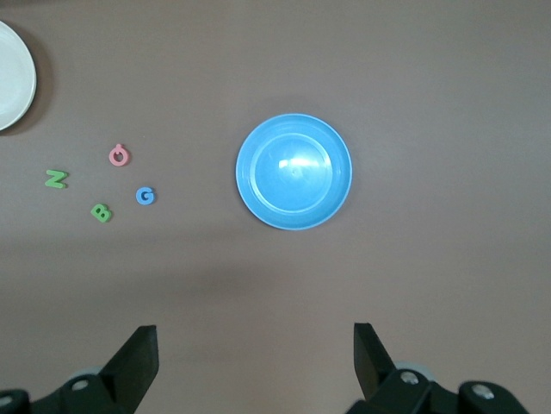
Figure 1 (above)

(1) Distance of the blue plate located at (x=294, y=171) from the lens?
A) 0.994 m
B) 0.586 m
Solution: B
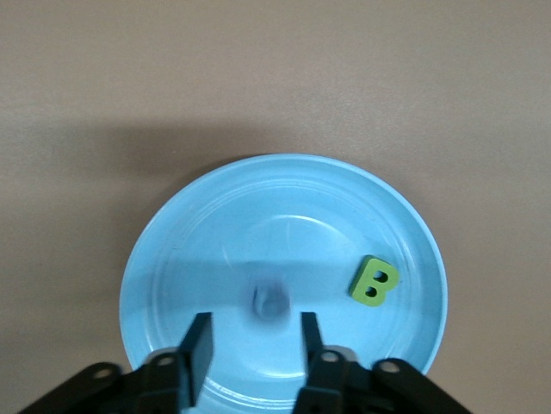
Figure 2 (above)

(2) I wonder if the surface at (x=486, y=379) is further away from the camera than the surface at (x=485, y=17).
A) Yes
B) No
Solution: A
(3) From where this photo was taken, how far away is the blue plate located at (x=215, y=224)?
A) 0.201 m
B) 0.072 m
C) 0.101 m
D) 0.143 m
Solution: A
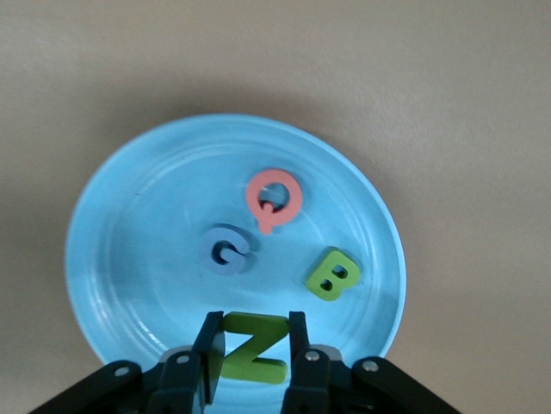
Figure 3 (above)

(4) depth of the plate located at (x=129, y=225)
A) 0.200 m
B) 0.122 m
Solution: A
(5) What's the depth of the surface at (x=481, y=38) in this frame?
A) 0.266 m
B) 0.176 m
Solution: B
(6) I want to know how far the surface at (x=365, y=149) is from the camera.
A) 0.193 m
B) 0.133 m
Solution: A
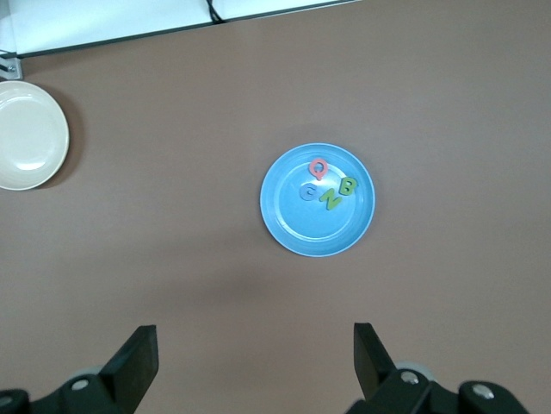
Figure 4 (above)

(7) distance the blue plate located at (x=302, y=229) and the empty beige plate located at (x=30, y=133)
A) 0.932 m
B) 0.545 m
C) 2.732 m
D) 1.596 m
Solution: B
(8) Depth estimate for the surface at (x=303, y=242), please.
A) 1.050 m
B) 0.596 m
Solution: B
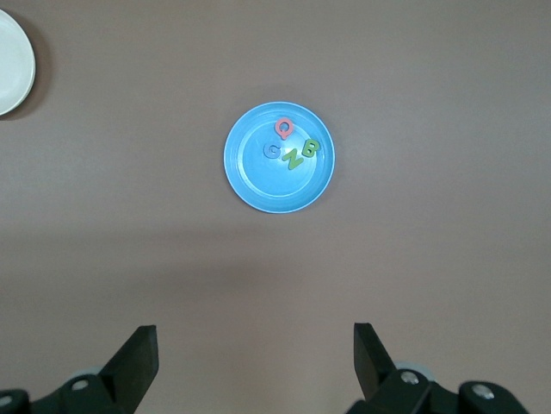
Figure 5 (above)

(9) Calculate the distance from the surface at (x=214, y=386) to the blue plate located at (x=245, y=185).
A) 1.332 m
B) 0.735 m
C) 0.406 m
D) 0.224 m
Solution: C
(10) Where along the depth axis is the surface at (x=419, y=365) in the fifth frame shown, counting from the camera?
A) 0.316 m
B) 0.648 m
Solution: B
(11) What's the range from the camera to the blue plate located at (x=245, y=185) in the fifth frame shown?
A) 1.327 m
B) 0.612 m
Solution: B
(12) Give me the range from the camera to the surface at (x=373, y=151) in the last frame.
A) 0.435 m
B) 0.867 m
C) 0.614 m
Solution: C
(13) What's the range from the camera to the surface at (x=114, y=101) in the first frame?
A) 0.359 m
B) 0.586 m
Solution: B
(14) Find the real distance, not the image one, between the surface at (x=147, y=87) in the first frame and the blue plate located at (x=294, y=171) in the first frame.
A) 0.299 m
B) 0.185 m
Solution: A
